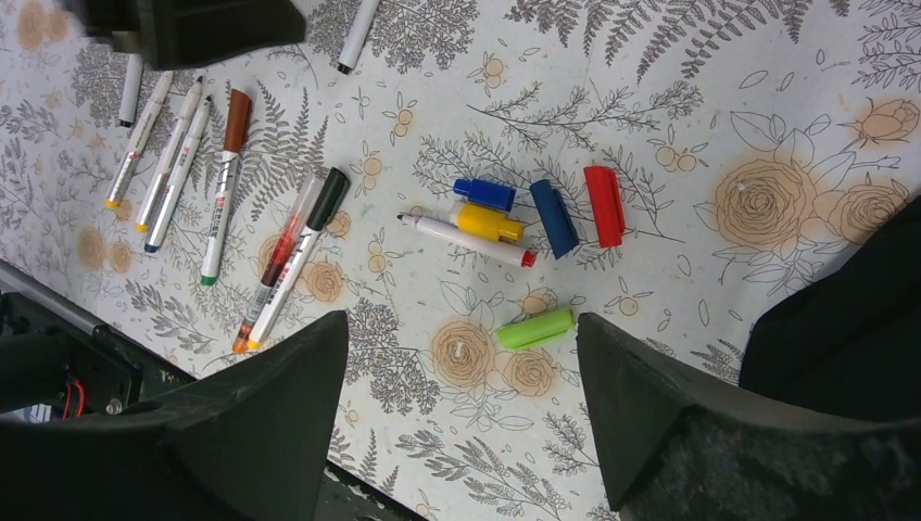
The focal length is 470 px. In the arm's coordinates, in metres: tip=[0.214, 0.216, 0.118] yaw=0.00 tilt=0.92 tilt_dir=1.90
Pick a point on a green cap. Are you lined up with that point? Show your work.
Green cap: at (547, 326)
Where the gripper would land if it went straight down: (547, 293)
Gap right in the picture ≈ 0.003 m
Gap up in the picture ≈ -0.016 m
Picture right, in the arm's axes = (cos(yaw), sin(yaw)) = (cos(0.00), sin(0.00)) = (1.000, 0.000)
Picture up, in the arm's axes = (-sin(yaw), cos(yaw)) = (0.000, 1.000)
Move = gap right × picture right + gap up × picture up = 0.003 × (1.000, 0.000) + (-0.016) × (0.000, 1.000) = (0.003, -0.016) m
Goal = tip + move = (0.214, 0.216) + (0.003, -0.016) = (0.217, 0.200) m
Length of the move = √(0.003² + (-0.016)²) = 0.016 m
Lined up (within 0.02 m)? 0.016 < 0.02, so yes
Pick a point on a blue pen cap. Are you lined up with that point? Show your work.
Blue pen cap: at (547, 201)
Where the gripper would land if it went straight down: (547, 293)
Gap right in the picture ≈ 0.003 m
Gap up in the picture ≈ 0.049 m
Picture right, in the arm's axes = (cos(yaw), sin(yaw)) = (cos(0.00), sin(0.00)) = (1.000, 0.000)
Picture up, in the arm's axes = (-sin(yaw), cos(yaw)) = (0.000, 1.000)
Move = gap right × picture right + gap up × picture up = 0.003 × (1.000, 0.000) + 0.049 × (0.000, 1.000) = (0.003, 0.049) m
Goal = tip + move = (0.214, 0.216) + (0.003, 0.049) = (0.217, 0.265) m
Length of the move = √(0.003² + 0.049²) = 0.049 m
Lined up (within 0.02 m)? 0.049 ≥ 0.02, so no
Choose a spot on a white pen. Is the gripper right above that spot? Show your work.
White pen: at (164, 165)
Where the gripper would land if it went straight down: (547, 293)
Gap right in the picture ≈ -0.295 m
Gap up in the picture ≈ 0.089 m
Picture right, in the arm's axes = (cos(yaw), sin(yaw)) = (cos(0.00), sin(0.00)) = (1.000, 0.000)
Picture up, in the arm's axes = (-sin(yaw), cos(yaw)) = (0.000, 1.000)
Move = gap right × picture right + gap up × picture up = -0.295 × (1.000, 0.000) + 0.089 × (0.000, 1.000) = (-0.295, 0.089) m
Goal = tip + move = (0.214, 0.216) + (-0.295, 0.089) = (-0.081, 0.305) m
Length of the move = √((-0.295)² + 0.089²) = 0.308 m
Lined up (within 0.02 m)? 0.308 ≥ 0.02, so no
